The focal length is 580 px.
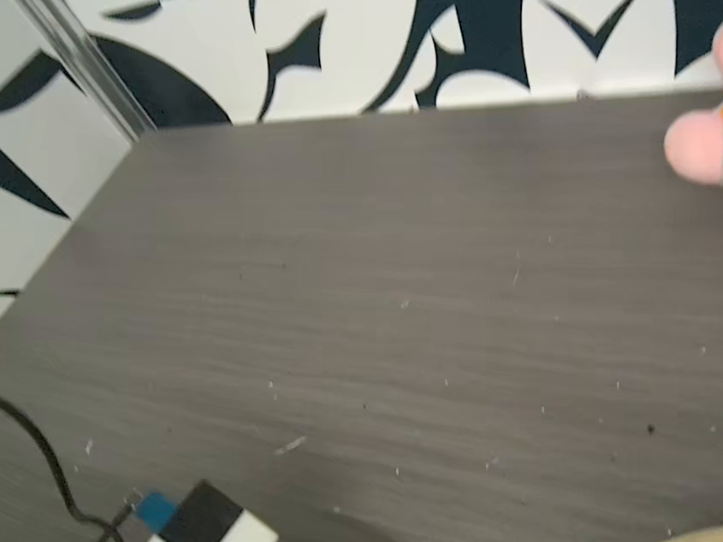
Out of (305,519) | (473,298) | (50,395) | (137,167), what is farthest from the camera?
(137,167)

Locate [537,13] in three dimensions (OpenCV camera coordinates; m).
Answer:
(0.150, -0.196, 0.501)

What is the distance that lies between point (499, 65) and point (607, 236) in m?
0.227

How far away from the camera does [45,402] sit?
539 millimetres

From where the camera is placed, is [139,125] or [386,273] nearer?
[386,273]

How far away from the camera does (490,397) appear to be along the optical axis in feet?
1.106

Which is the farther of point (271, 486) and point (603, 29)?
point (603, 29)

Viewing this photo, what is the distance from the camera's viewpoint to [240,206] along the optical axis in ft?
2.013

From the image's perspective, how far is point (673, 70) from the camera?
469 mm

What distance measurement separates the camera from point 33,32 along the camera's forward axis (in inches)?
29.38

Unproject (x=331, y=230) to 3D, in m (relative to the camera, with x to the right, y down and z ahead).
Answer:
(-0.023, -0.029, 0.519)

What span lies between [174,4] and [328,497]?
21.19 inches

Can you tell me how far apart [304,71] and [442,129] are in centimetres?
18.9

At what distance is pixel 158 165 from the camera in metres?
0.754

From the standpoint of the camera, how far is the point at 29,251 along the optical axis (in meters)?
0.728

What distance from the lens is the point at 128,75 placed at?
789 mm

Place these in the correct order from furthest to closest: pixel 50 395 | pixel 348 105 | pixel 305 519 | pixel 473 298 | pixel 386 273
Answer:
pixel 348 105, pixel 50 395, pixel 386 273, pixel 473 298, pixel 305 519

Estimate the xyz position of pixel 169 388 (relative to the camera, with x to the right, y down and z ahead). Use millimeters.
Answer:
(-150, 91, 475)

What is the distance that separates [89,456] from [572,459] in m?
0.374

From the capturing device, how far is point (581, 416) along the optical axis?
303 millimetres

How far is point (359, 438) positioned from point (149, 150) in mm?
556

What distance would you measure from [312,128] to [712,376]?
0.476 m

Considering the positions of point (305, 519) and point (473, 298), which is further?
point (473, 298)
